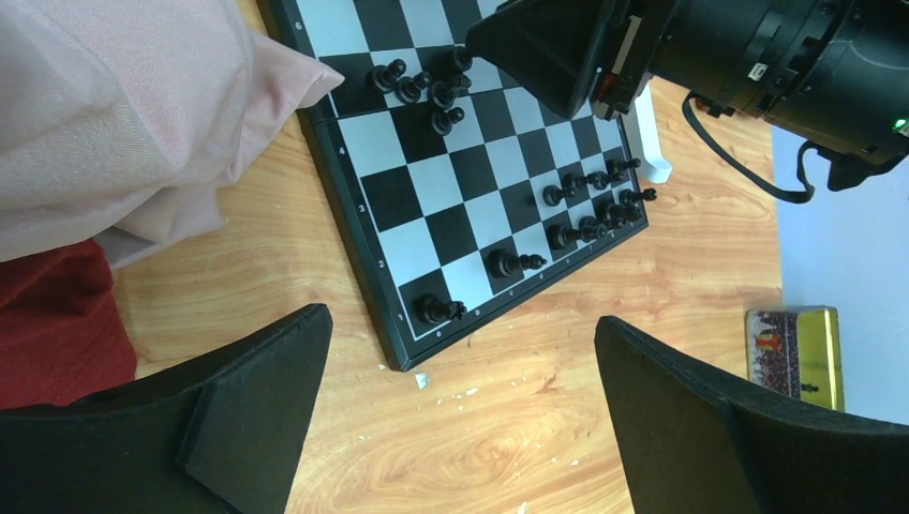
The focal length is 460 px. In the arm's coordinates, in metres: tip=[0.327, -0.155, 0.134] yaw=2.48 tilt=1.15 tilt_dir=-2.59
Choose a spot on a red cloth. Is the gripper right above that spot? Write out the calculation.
Red cloth: at (68, 356)
Going straight down, the gripper lands at: (320, 322)
Offset right in the picture ≈ -0.101 m
Offset up in the picture ≈ -0.015 m
Picture right, in the arm's axes = (cos(yaw), sin(yaw)) = (cos(2.48), sin(2.48)) = (-0.789, 0.614)
Picture up, in the arm's axes = (-sin(yaw), cos(yaw)) = (-0.614, -0.789)
Move = offset right × picture right + offset up × picture up = -0.101 × (-0.789, 0.614) + (-0.015) × (-0.614, -0.789) = (0.089, -0.050) m
New position = tip + move = (0.327, -0.155) + (0.089, -0.050) = (0.416, -0.205) m
Distance to move = √(0.089² + (-0.050)²) = 0.102 m
Lined up (within 0.02 m)? 0.102 ≥ 0.02, so no
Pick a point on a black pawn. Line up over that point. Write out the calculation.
Black pawn: at (412, 86)
Going straight down, the gripper lands at: (320, 322)
Offset right in the picture ≈ 0.031 m
Offset up in the picture ≈ 0.132 m
Picture right, in the arm's axes = (cos(yaw), sin(yaw)) = (cos(2.48), sin(2.48)) = (-0.789, 0.614)
Picture up, in the arm's axes = (-sin(yaw), cos(yaw)) = (-0.614, -0.789)
Move = offset right × picture right + offset up × picture up = 0.031 × (-0.789, 0.614) + 0.132 × (-0.614, -0.789) = (-0.106, -0.085) m
New position = tip + move = (0.327, -0.155) + (-0.106, -0.085) = (0.221, -0.240) m
Distance to move = √((-0.106)² + (-0.085)²) = 0.136 m
Lined up already (within 0.02 m)? 0.136 ≥ 0.02, so no
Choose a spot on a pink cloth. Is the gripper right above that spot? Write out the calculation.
Pink cloth: at (108, 177)
Going straight down, the gripper lands at: (320, 322)
Offset right in the picture ≈ -0.094 m
Offset up in the picture ≈ 0.026 m
Picture right, in the arm's axes = (cos(yaw), sin(yaw)) = (cos(2.48), sin(2.48)) = (-0.789, 0.614)
Picture up, in the arm's axes = (-sin(yaw), cos(yaw)) = (-0.614, -0.789)
Move = offset right × picture right + offset up × picture up = -0.094 × (-0.789, 0.614) + 0.026 × (-0.614, -0.789) = (0.058, -0.078) m
New position = tip + move = (0.327, -0.155) + (0.058, -0.078) = (0.385, -0.233) m
Distance to move = √(0.058² + (-0.078)²) = 0.097 m
Lined up (within 0.02 m)? 0.097 ≥ 0.02, so no
